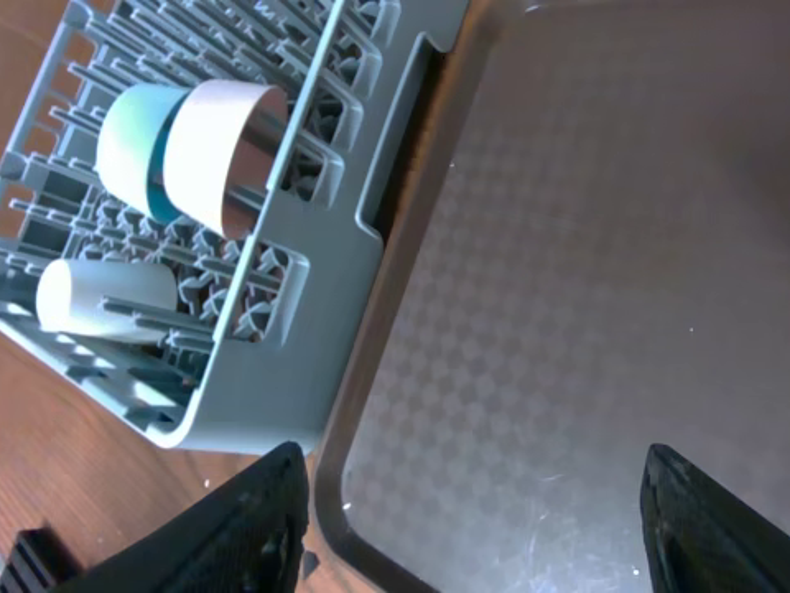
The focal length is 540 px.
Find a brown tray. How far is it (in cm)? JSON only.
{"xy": [700, 167], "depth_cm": 28.8}
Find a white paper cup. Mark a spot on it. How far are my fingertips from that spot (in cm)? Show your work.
Where the fingertips would meet: pixel (466, 490), depth: about 9.5 cm
White paper cup: pixel (218, 163), depth: about 34.1 cm
Forward = object depth - fingertip depth = 34.1 - 9.5 = 24.6 cm
Right of the fingertips: about -16.0 cm
Down from the fingertips: about -11.8 cm
Distance = sqrt(forward^2 + right^2 + down^2) = sqrt(24.6^2 + (-16.0)^2 + (-11.8)^2) = 31.6 cm
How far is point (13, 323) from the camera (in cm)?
47.2
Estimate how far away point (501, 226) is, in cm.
34.4
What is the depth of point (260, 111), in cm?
35.0
